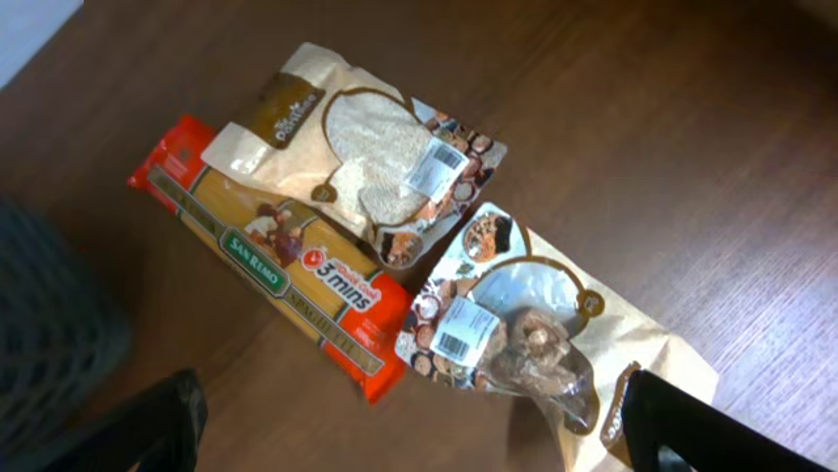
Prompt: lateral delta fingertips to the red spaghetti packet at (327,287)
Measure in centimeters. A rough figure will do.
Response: left: 7

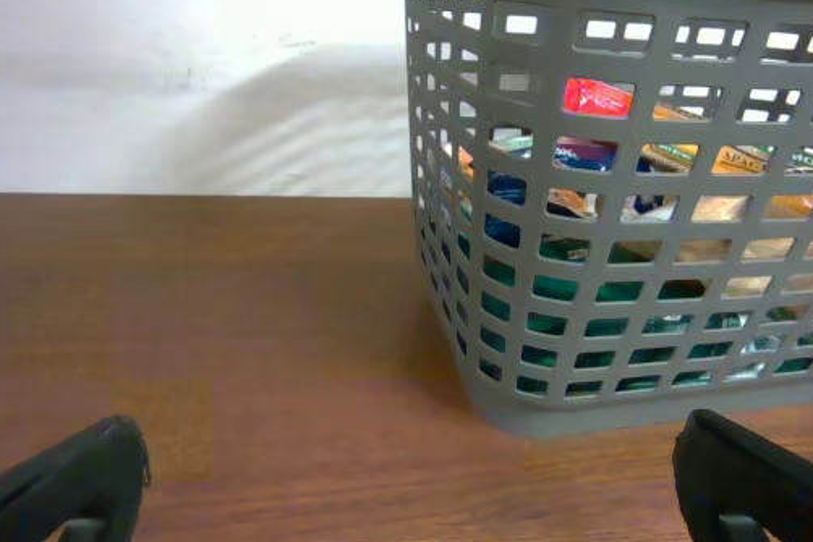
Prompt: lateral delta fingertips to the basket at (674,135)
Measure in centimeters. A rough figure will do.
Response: right: 10

